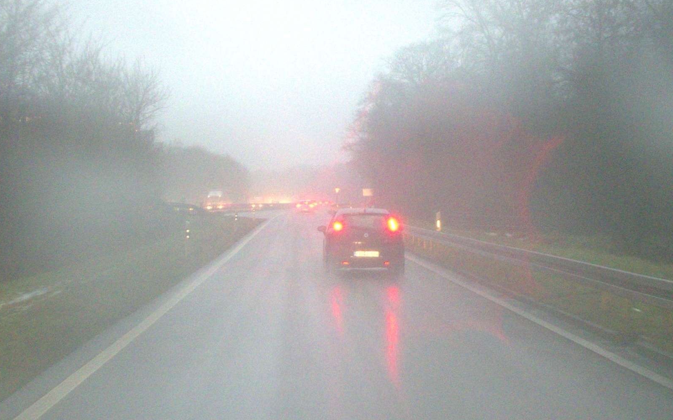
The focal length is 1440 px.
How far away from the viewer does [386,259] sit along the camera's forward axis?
95.6ft

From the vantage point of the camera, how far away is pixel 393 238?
29.3 m

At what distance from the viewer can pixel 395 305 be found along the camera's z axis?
29.2 meters

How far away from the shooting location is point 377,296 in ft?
95.6

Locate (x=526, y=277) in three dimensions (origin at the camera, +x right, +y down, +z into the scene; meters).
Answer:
(3.59, 1.27, 27.25)

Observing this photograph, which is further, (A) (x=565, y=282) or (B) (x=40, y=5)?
(B) (x=40, y=5)

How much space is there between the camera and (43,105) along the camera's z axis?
140 feet

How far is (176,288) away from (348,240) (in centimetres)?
461

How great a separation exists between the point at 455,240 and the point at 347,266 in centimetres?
1170

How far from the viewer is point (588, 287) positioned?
20.5 meters

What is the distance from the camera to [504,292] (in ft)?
79.6

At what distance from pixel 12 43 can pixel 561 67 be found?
3291 centimetres

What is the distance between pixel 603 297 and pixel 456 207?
1903cm

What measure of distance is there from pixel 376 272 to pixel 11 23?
1353cm

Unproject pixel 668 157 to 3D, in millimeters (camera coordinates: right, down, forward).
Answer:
(10738, -1681, 46814)

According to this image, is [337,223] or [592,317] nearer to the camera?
[592,317]

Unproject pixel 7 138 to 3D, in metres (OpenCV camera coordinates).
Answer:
(-9.24, -1.99, 40.30)

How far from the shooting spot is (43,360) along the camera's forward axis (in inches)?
531

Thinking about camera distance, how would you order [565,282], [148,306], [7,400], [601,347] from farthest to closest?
[565,282] → [148,306] → [601,347] → [7,400]

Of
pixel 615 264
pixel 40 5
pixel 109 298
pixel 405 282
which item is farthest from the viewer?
pixel 40 5

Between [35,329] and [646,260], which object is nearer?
[35,329]

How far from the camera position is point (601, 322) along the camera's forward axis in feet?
60.2

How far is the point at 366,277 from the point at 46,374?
16.7 metres
